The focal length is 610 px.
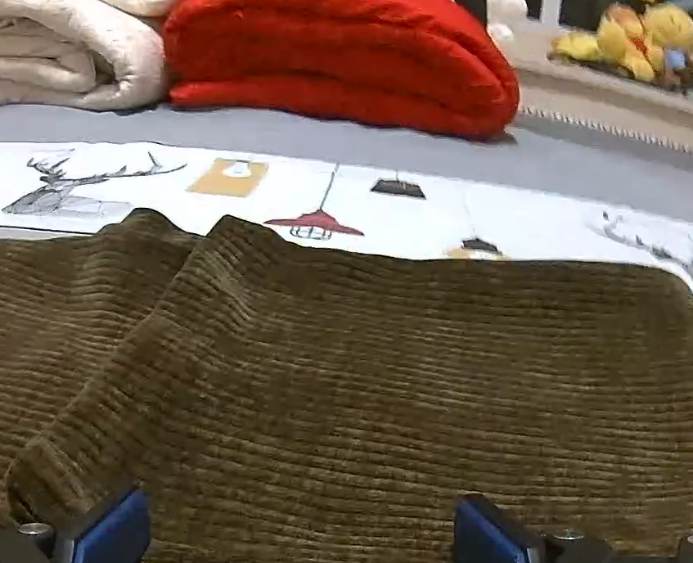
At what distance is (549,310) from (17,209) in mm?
460

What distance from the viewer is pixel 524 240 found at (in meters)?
0.569

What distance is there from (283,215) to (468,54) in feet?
1.831

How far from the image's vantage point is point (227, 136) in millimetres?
825

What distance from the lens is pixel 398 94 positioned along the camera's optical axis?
3.234 feet

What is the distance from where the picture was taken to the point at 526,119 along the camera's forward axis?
4.510ft

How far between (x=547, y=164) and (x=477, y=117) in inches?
5.60

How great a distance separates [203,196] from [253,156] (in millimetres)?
173

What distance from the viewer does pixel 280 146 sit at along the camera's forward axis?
79.6 centimetres

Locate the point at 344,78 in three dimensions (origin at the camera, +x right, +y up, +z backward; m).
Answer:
(-0.001, 0.338, -0.986)

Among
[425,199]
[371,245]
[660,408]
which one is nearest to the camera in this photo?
[660,408]

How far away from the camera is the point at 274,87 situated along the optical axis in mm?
1004

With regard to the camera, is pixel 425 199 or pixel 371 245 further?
pixel 425 199

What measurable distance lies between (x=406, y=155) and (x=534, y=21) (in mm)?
1752

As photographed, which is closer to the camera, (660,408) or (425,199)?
(660,408)

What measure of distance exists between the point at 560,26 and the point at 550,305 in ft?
7.515

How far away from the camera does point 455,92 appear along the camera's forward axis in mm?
964

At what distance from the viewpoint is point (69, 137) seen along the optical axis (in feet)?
2.551

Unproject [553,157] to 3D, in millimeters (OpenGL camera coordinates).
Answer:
(351, 216, -991)

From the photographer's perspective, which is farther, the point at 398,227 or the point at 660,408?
the point at 398,227

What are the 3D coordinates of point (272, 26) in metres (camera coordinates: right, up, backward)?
(-0.114, 0.417, -0.933)

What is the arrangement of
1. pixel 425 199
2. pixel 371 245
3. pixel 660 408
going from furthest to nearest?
pixel 425 199, pixel 371 245, pixel 660 408

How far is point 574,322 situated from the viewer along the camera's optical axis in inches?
11.50
